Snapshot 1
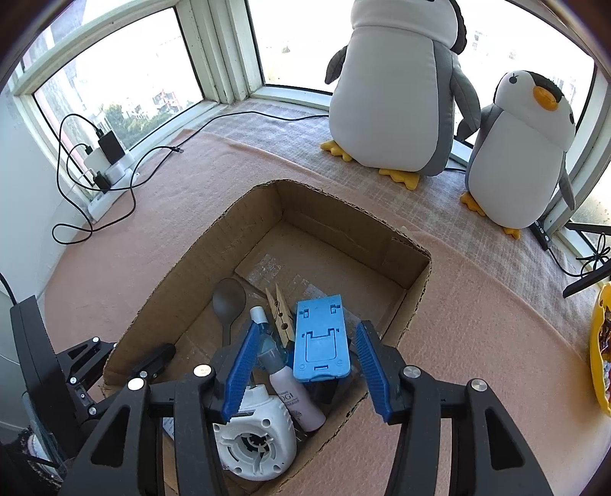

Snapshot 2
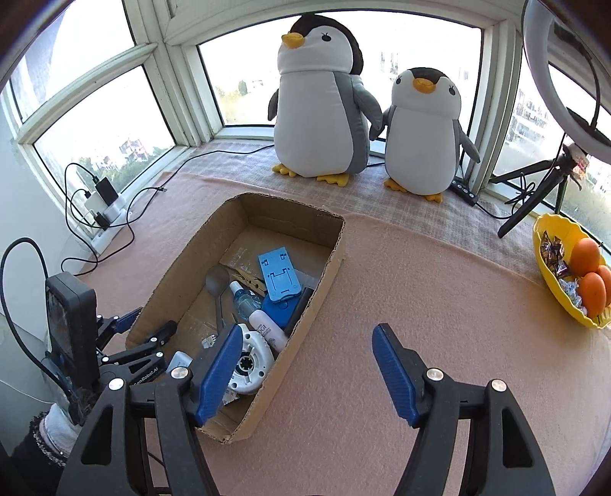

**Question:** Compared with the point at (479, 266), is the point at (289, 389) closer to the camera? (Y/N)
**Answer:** Y

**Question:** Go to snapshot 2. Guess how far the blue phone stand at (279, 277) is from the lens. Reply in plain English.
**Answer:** Close to 27.3 cm.

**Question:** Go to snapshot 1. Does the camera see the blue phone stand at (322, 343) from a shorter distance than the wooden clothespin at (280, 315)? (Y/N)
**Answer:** Y

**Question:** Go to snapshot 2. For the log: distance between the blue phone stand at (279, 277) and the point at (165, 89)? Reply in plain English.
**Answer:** I get 62.0 cm.

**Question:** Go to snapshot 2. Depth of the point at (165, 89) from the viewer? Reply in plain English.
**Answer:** Roughly 41.7 cm from the viewpoint.

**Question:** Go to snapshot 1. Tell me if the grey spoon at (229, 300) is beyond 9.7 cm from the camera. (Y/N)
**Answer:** Y

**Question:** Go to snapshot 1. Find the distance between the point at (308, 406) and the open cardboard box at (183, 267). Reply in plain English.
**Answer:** They're about 14.9 cm apart.

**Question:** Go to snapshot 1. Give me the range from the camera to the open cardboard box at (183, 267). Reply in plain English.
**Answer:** It's about 18.2 cm away.

